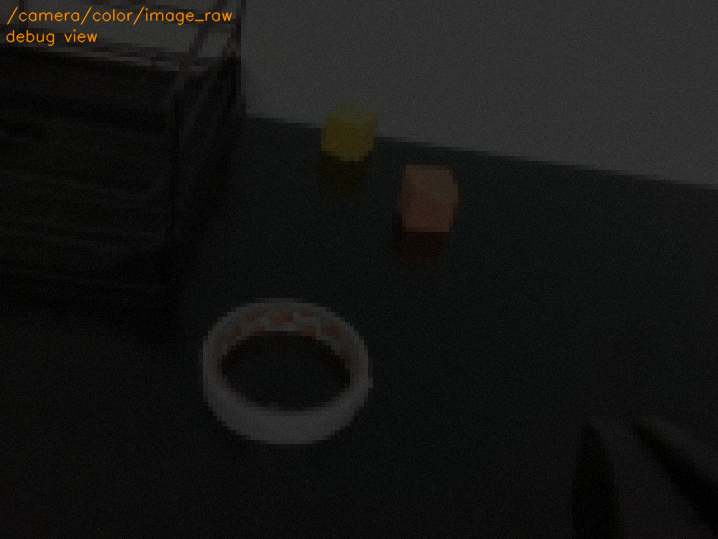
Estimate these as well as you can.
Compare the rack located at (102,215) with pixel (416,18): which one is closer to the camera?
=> The rack located at (102,215).
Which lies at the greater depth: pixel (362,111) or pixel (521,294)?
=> Pixel (362,111).
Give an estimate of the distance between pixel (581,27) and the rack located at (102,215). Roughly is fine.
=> 17 in.
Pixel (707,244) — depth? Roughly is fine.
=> 24 in.
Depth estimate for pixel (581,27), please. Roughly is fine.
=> 24 in.
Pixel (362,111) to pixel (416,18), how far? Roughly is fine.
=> 4 in.
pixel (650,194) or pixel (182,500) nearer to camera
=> Pixel (182,500).
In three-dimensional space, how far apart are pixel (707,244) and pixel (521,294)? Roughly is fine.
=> 9 in.
